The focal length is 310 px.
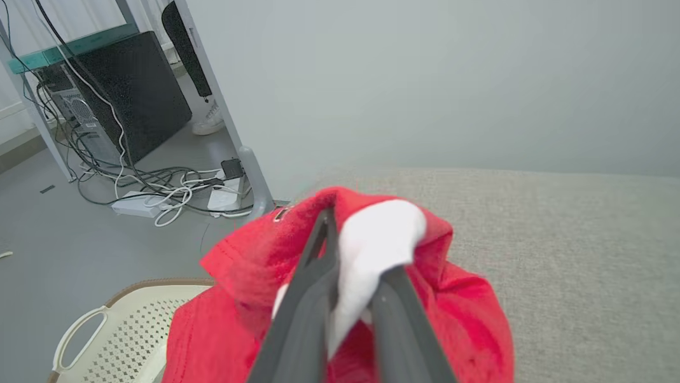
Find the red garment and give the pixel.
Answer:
(458, 321)

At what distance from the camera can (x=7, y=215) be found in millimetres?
1252

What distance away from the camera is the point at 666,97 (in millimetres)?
415

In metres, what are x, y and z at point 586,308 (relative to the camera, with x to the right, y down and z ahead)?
(0.146, 0.069, 0.173)

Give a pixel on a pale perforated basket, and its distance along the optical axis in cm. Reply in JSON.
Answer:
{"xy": [109, 327], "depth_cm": 55.8}

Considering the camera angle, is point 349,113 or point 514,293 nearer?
point 514,293

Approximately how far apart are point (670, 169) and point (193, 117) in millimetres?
1803

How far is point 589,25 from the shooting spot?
1.321 ft

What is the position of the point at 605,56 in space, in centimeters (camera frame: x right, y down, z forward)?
(37.9, -19.4, 41.6)

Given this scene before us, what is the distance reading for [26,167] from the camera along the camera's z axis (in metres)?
1.624

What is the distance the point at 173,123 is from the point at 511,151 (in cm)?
151.5

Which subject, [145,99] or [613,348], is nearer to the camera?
[613,348]

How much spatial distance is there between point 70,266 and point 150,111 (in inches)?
29.86

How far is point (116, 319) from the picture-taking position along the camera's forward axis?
571 millimetres

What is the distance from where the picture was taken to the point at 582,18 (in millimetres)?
402

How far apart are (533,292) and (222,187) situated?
98.6 centimetres

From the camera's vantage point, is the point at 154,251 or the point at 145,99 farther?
the point at 145,99

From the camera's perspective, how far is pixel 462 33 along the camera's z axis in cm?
46.5

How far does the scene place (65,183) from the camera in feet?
4.491

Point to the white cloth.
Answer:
(381,239)

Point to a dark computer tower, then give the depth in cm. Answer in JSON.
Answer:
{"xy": [121, 98], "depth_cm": 128.1}
